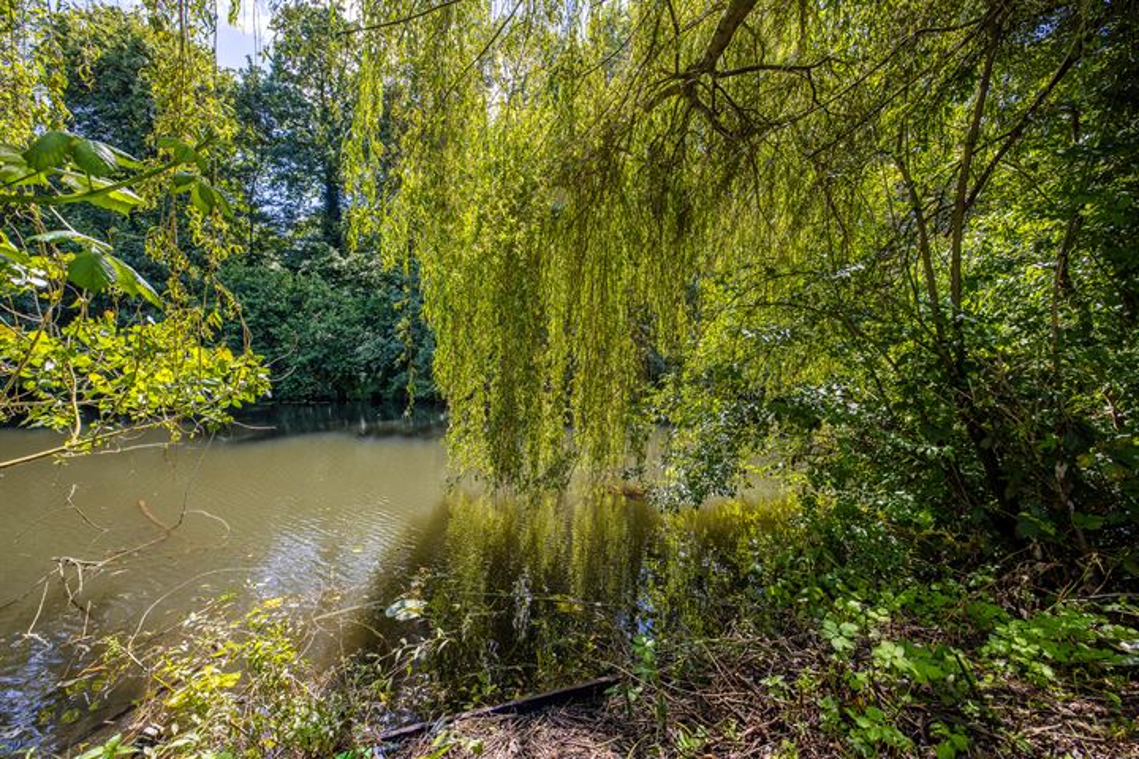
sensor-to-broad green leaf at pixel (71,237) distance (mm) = 563
